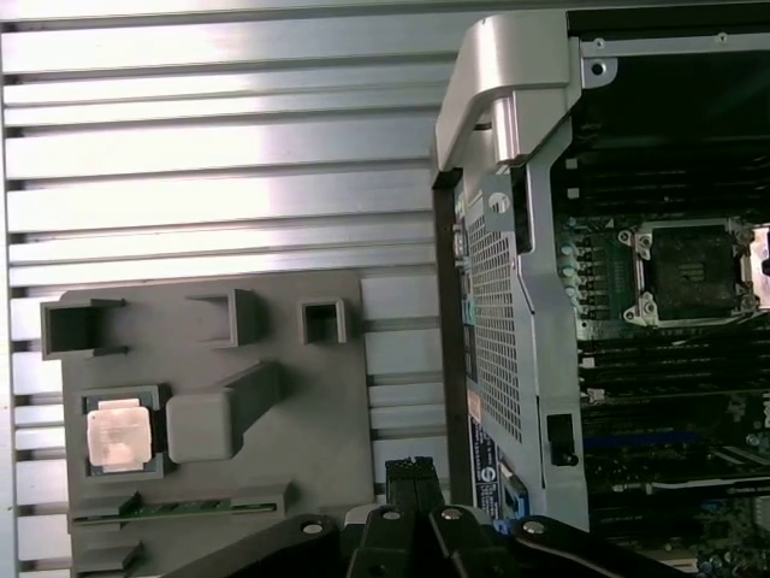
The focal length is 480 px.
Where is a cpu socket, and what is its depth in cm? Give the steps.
Pixel: (688, 261)
Edges: (634, 276), (742, 269)
Size in pixels = sqrt((742 - 634)^2 + (276 - 269)^2) = 108 px
Actual size ≈ 7.8 cm
Depth = focal length * actual size / size in pixels = 480 * 7.8 / 108 = 34.7 cm
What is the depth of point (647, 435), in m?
0.33
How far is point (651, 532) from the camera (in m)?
0.33
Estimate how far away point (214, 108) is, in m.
0.36
